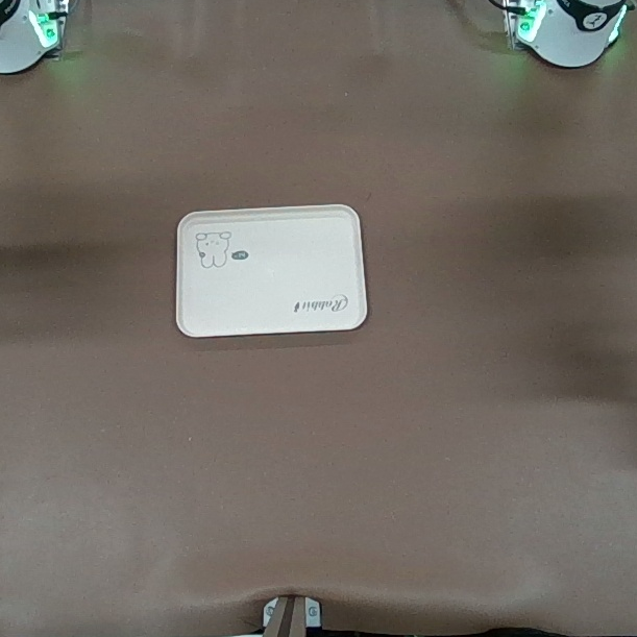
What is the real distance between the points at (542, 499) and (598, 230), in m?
0.45
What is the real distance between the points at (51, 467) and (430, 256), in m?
0.68
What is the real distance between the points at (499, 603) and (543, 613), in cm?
6.1
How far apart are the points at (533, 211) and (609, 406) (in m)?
0.34
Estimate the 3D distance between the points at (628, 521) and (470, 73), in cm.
79.4
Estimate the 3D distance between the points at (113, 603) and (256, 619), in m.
0.20
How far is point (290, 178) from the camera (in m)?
1.20
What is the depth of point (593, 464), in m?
1.02
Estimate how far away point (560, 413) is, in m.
1.04
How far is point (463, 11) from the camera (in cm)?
131.5
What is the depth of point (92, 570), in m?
0.98
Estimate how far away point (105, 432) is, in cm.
105.1
